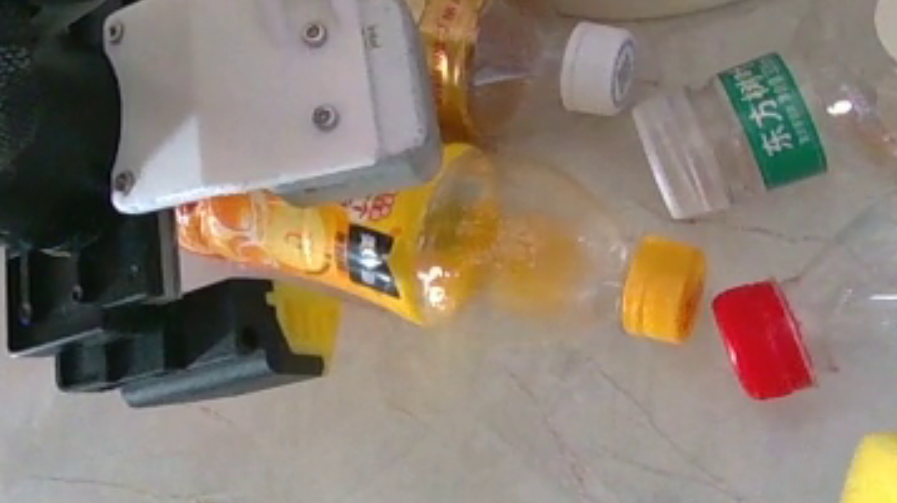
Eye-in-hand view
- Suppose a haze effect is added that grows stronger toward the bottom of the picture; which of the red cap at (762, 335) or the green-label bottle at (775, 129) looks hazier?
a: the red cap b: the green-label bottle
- a
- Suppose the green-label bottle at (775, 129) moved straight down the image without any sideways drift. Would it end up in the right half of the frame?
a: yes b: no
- a
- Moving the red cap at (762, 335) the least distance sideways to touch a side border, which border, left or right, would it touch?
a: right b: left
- a
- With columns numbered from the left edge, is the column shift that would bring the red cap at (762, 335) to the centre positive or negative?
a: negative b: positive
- a
